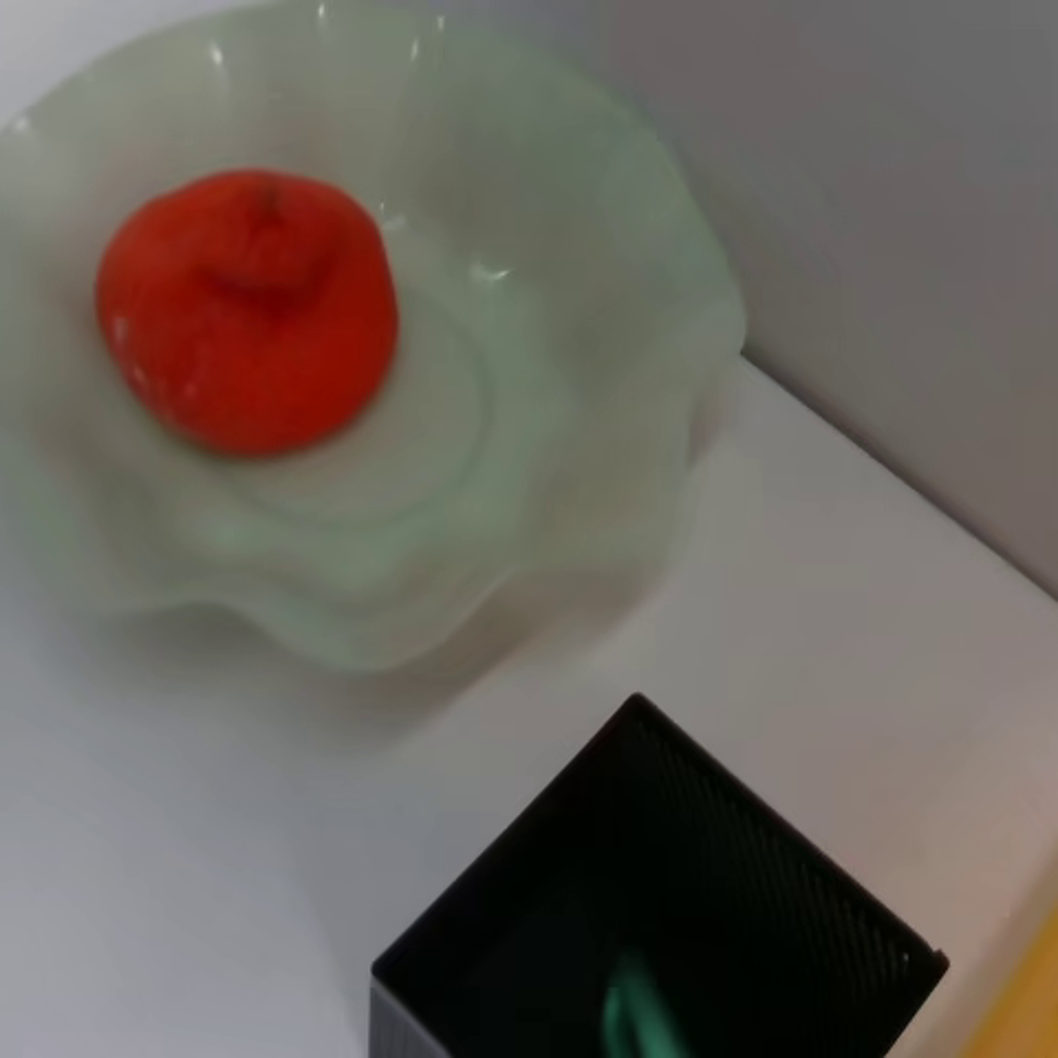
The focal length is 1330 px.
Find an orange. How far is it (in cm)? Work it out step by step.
Position in the image: (247, 309)
Edges: (106, 339), (392, 287)
Span in pixels = sqrt((392 - 106)**2 + (339 - 287)**2) = 291 px
True span ~ 8.2 cm
Distance from the camera = focal length * true span / span in pixels = 1330 * 8.2 / 291 = 37.5 cm
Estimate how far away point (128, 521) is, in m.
0.37
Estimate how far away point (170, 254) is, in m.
0.36
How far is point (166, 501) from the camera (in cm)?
38.5
